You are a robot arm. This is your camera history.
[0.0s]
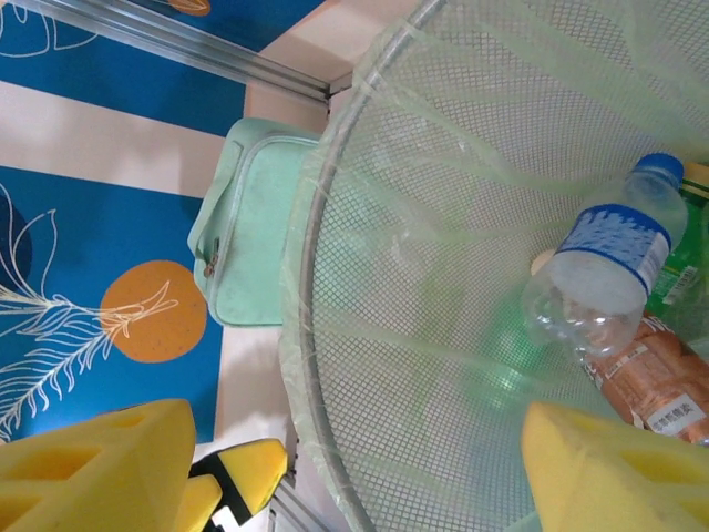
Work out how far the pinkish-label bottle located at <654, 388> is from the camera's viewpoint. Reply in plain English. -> The range from the camera to the pinkish-label bottle located at <654, 388> is 24.6 cm.
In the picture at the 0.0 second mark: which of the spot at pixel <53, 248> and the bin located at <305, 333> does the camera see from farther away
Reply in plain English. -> Between the spot at pixel <53, 248> and the bin located at <305, 333>, the greater distance from the camera belongs to the spot at pixel <53, 248>.
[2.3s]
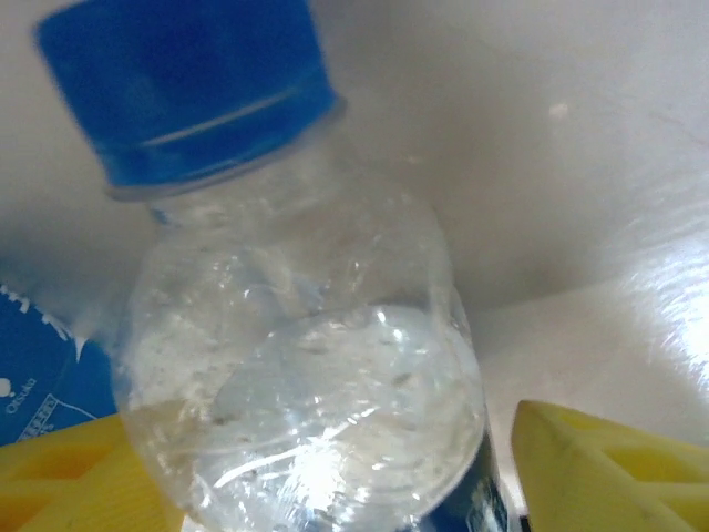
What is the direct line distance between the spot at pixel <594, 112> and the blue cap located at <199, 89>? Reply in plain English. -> The direct distance between the spot at pixel <594, 112> and the blue cap located at <199, 89> works out to 6.6 cm.
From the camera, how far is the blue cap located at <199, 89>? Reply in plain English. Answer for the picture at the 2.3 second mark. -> The distance from the camera to the blue cap located at <199, 89> is 6.9 cm.
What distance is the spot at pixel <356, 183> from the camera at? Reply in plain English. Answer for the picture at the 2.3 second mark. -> The spot at pixel <356, 183> lies at roughly 8.3 cm from the camera.
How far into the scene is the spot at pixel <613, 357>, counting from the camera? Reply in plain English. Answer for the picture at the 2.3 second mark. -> Measured from the camera, the spot at pixel <613, 357> is 11.8 cm away.
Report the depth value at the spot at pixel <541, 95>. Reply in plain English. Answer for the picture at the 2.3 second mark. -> The camera sees the spot at pixel <541, 95> at a depth of 7.3 cm.
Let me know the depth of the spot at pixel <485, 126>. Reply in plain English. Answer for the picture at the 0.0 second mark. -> Relative to the camera, the spot at pixel <485, 126> sits at a depth of 25.0 cm.
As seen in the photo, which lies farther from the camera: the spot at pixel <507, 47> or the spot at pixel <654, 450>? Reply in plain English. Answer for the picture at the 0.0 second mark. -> Of the spot at pixel <507, 47> and the spot at pixel <654, 450>, the more distant from the viewpoint is the spot at pixel <507, 47>.
